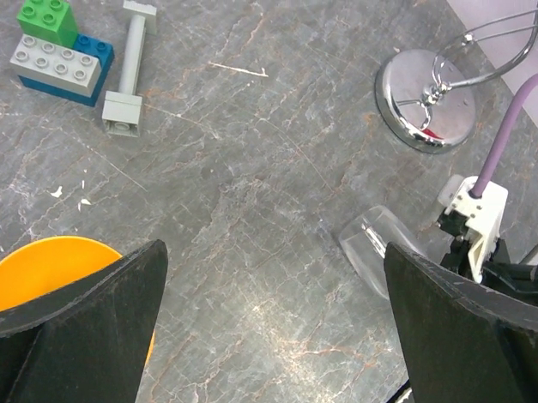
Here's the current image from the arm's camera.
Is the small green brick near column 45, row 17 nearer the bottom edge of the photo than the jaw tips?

No.

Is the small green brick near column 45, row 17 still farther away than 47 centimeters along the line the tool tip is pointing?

no

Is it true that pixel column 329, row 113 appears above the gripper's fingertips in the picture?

Yes.

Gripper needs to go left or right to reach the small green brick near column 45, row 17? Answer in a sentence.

Relative to the gripper, the small green brick near column 45, row 17 is on the left.

